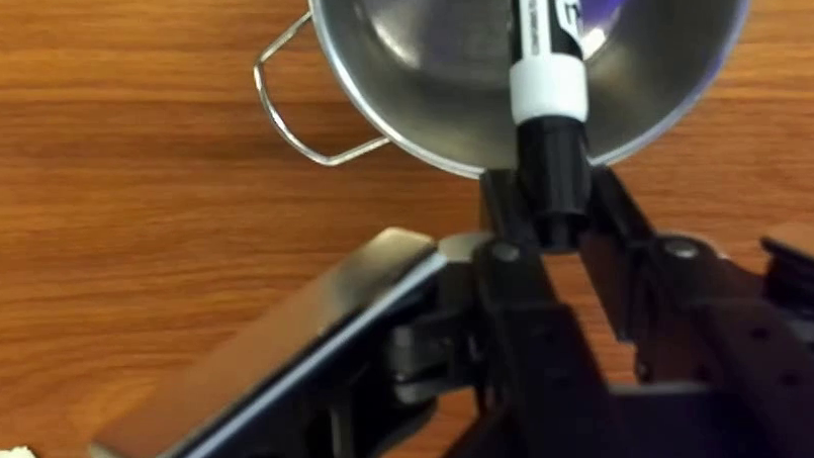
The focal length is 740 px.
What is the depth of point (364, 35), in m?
0.20
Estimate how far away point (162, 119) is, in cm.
24.0
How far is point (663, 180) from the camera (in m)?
0.25
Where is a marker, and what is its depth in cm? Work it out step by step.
Pixel: (549, 75)
Opposite edges: (512, 18), (581, 15)
Span in the image = sqrt((581 - 512)^2 + (18 - 15)^2) = 69 px
Physical span: about 1.6 cm
Distance from the camera = focal length * physical span / span in the image = 740 * 1.6 / 69 = 17.2 cm
